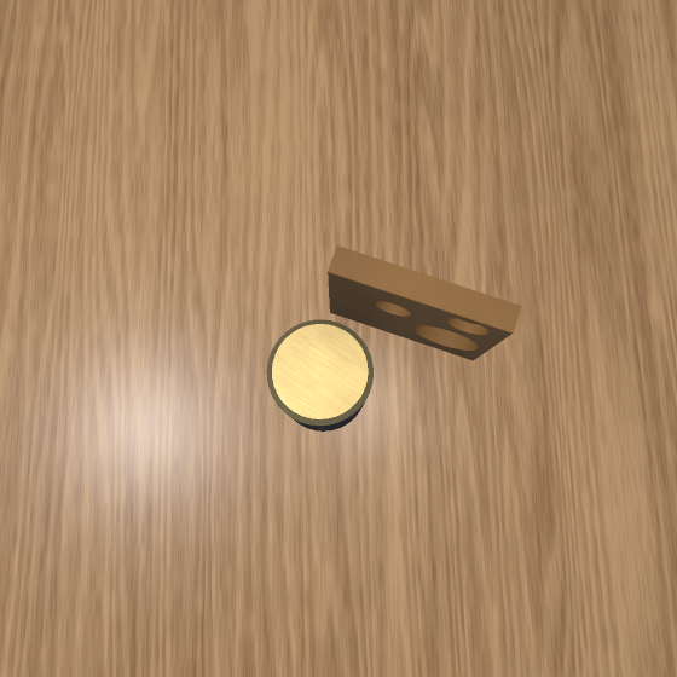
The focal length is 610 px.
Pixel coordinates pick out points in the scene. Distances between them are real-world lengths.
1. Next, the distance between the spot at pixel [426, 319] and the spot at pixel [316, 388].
approx. 10.0 centimeters
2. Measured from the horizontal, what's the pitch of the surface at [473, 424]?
approx. 0 deg
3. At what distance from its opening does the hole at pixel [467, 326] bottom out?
approx. 0.7 centimeters
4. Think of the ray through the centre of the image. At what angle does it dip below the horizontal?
approx. 79 deg
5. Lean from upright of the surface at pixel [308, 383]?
approx. 90 deg
